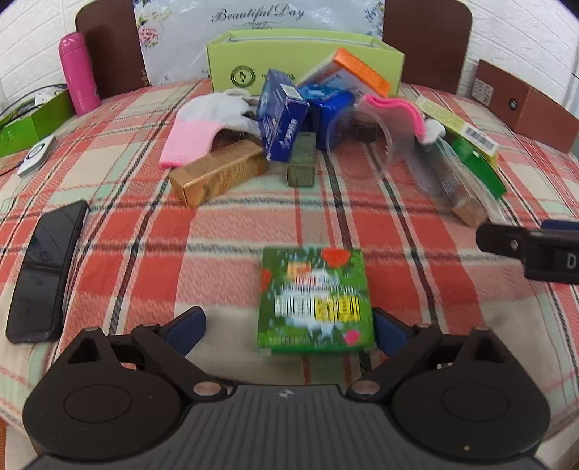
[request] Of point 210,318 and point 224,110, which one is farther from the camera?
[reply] point 224,110
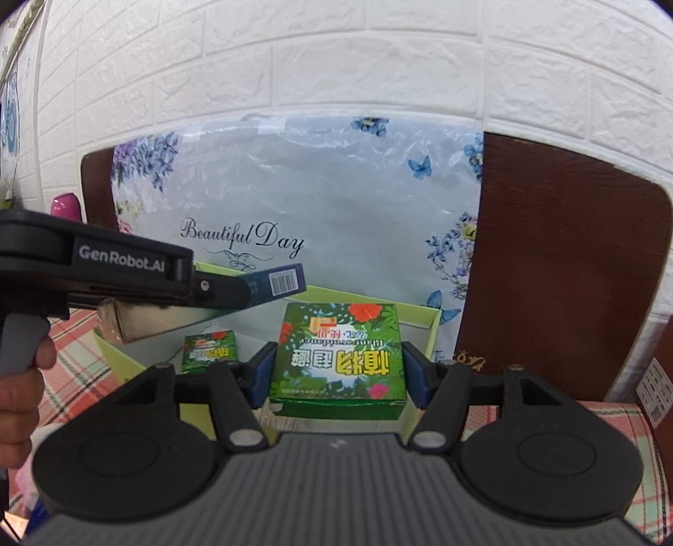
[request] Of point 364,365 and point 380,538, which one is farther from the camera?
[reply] point 364,365
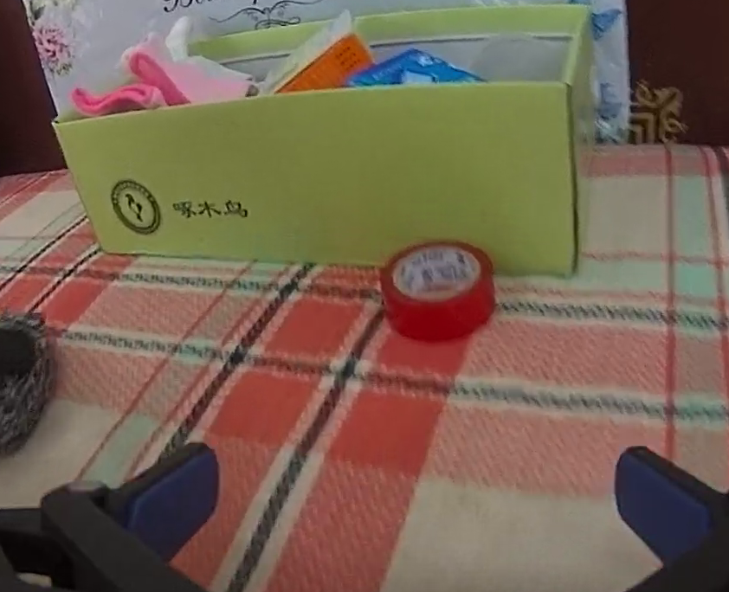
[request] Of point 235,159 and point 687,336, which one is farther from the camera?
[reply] point 235,159
